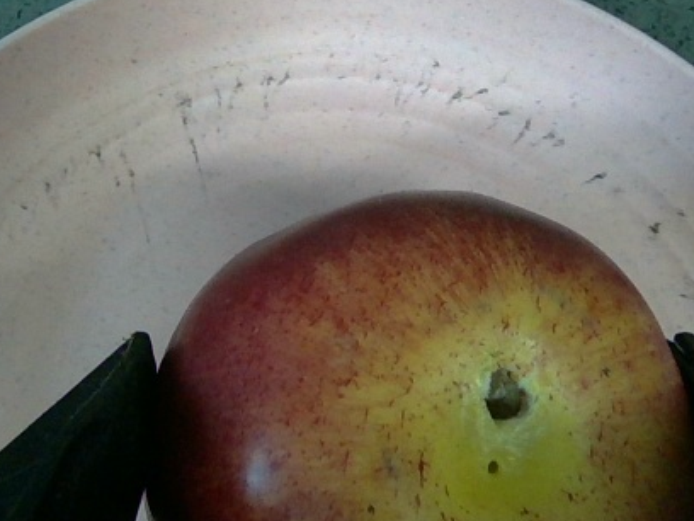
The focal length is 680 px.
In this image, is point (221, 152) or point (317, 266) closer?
point (317, 266)

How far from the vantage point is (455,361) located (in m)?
0.077

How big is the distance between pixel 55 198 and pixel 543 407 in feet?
0.393

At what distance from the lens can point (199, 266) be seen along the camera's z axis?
0.153 metres

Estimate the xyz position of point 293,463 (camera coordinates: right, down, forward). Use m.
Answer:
(-0.006, 0.022, 0.076)

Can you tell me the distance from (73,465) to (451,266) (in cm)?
4.8

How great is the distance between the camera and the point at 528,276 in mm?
83

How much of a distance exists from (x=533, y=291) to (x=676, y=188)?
9.9cm

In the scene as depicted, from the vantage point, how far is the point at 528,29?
165mm

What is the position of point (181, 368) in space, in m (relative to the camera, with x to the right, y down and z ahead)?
(-0.022, 0.014, 0.090)

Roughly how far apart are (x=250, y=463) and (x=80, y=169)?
10.3cm

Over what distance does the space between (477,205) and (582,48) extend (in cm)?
9.3

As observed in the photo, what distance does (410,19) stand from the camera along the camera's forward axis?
6.59 inches

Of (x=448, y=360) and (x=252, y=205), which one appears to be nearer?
(x=448, y=360)

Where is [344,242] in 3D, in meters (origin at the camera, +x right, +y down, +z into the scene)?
(0.000, -0.002, 0.085)

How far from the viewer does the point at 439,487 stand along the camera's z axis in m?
0.074

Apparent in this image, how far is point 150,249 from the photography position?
0.502 feet

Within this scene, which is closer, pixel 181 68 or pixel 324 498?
pixel 324 498

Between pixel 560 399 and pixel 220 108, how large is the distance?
116mm

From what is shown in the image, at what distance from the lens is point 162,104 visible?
0.530 ft

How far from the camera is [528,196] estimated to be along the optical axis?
0.556 feet
